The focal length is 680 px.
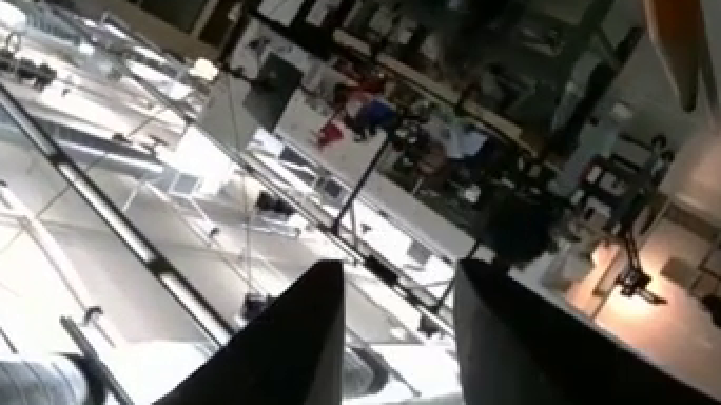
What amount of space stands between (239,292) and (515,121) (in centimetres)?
178.6

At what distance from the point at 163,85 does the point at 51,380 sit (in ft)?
8.633

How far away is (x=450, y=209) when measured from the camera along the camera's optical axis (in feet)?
12.243

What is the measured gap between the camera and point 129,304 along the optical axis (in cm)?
359.1

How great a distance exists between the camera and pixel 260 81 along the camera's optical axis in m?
4.121

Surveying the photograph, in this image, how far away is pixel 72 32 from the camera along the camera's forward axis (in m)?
4.832

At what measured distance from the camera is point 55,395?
2.685 meters

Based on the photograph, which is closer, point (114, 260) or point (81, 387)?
point (81, 387)

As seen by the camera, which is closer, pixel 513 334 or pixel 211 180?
pixel 513 334

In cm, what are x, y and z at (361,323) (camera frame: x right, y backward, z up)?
(0.4, -383.6, -67.2)

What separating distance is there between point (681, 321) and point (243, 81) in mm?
2766

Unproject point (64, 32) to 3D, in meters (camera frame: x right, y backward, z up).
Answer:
(-2.136, -4.830, 1.224)

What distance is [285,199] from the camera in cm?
434.3

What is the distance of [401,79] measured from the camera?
3.539 metres

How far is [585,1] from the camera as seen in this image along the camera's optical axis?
3.053 metres

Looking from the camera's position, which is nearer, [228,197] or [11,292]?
[11,292]

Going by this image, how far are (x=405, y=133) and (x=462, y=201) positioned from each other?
47.3 cm

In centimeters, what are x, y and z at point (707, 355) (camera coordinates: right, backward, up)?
(158.5, -315.5, -69.7)

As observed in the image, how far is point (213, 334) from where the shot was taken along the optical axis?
3.306 meters

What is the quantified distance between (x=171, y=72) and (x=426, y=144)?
2.127m

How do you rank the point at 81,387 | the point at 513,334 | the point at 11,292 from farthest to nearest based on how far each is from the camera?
1. the point at 11,292
2. the point at 81,387
3. the point at 513,334

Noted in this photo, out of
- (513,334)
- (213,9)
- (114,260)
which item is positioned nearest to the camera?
(513,334)

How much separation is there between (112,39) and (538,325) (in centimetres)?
523.7
